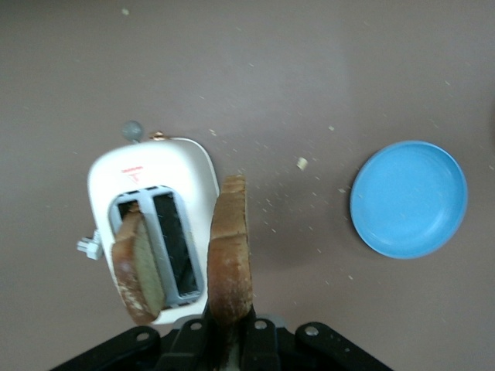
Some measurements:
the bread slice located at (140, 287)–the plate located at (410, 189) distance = 45 centimeters
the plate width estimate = 20 centimeters
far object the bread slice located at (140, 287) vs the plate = the plate
